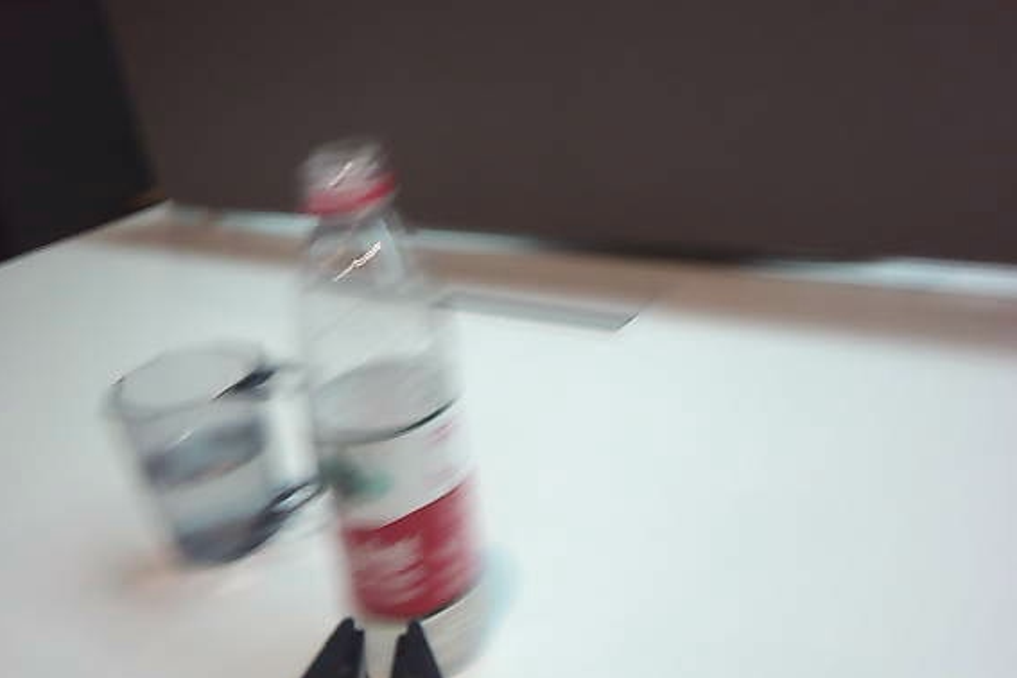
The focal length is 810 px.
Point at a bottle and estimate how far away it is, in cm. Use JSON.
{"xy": [393, 456], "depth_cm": 31.3}
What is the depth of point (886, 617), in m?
0.360
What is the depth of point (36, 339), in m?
0.839
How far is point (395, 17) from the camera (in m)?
0.808
